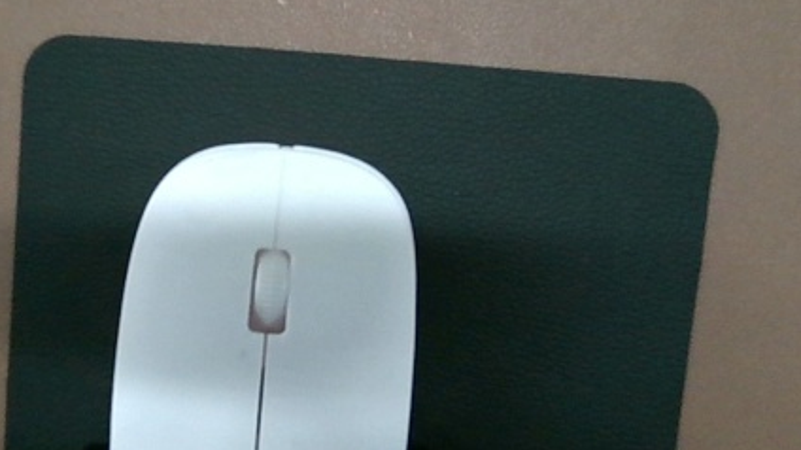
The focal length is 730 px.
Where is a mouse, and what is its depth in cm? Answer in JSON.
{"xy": [267, 346], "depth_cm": 14.1}
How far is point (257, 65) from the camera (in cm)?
17.2
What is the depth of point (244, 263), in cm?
14.3
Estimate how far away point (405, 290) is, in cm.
14.3
